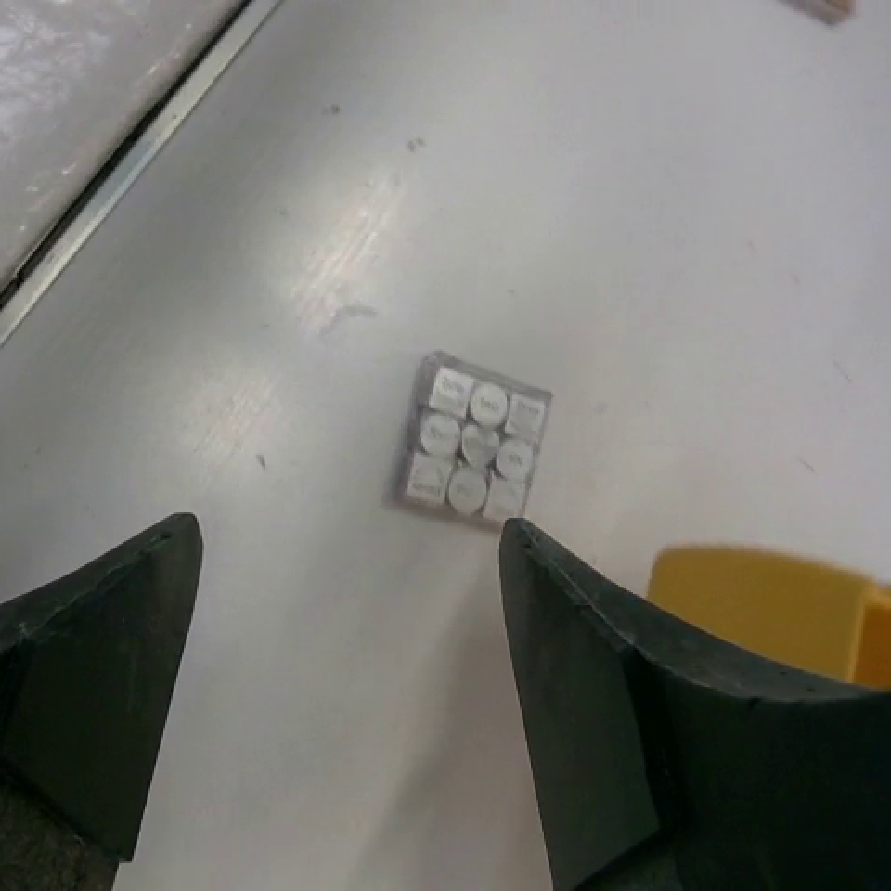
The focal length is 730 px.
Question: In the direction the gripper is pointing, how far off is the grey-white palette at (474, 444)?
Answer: 14.0 cm

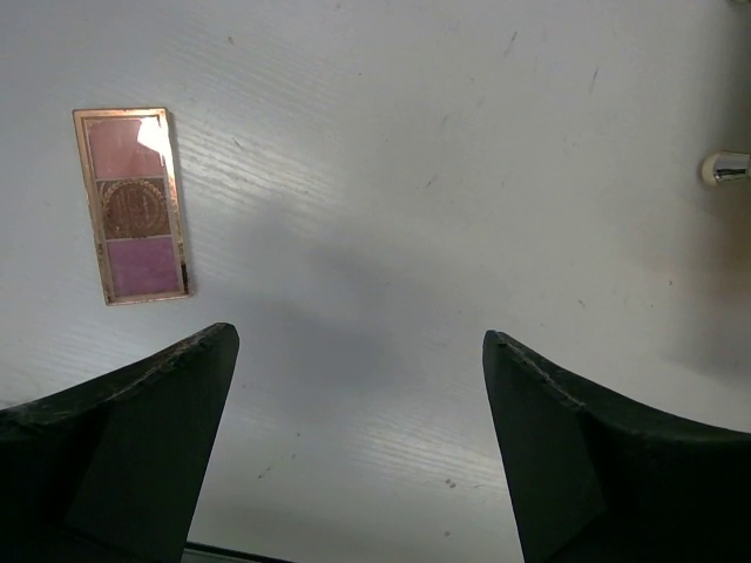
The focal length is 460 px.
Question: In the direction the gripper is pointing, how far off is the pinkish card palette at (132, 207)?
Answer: 10.9 cm

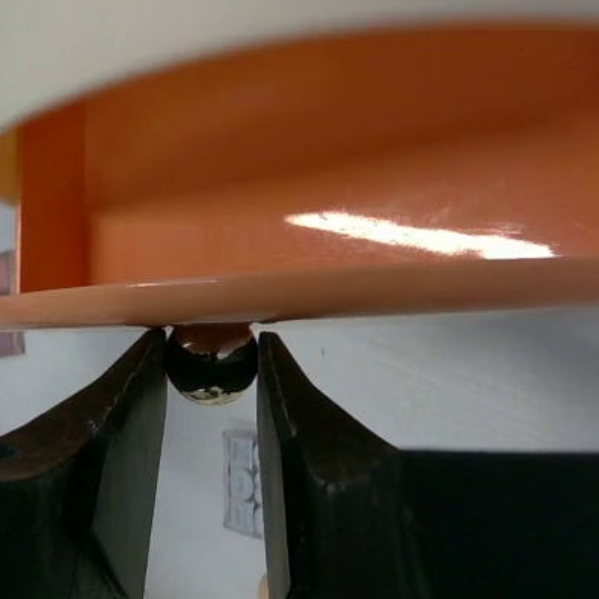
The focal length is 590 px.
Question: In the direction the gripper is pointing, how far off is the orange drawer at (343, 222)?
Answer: 3.0 cm

